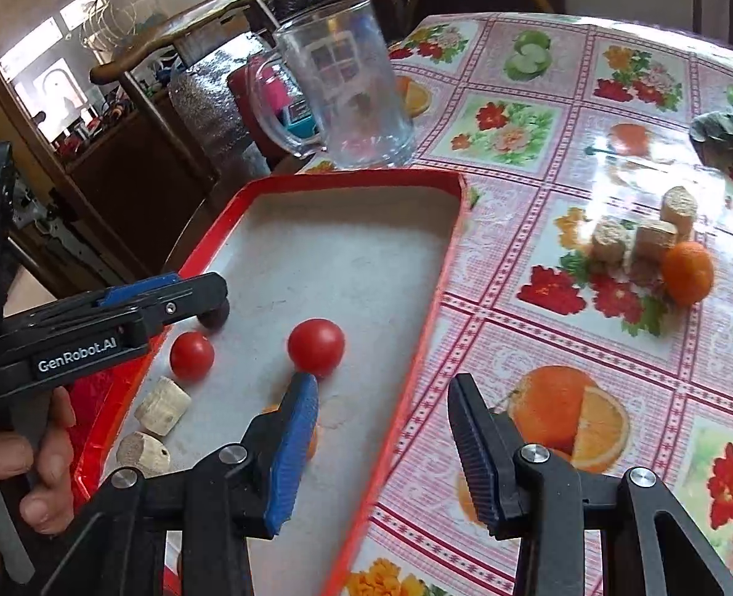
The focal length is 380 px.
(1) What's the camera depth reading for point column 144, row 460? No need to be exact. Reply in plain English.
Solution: Estimated at 18 cm.
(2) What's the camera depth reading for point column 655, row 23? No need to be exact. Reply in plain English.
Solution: Estimated at 77 cm.
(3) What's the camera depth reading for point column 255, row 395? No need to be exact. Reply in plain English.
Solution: Estimated at 22 cm.
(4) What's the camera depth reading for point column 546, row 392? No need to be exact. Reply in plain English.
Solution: Estimated at 17 cm.
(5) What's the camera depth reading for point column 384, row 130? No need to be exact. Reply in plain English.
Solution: Estimated at 29 cm.
